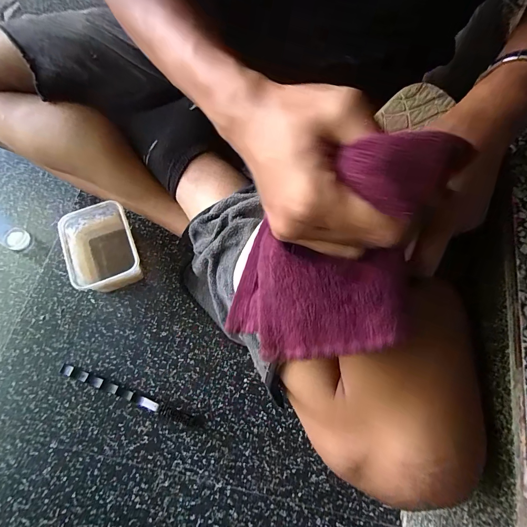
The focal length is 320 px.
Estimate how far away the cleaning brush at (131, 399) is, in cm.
37.8
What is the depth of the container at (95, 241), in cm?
41.8
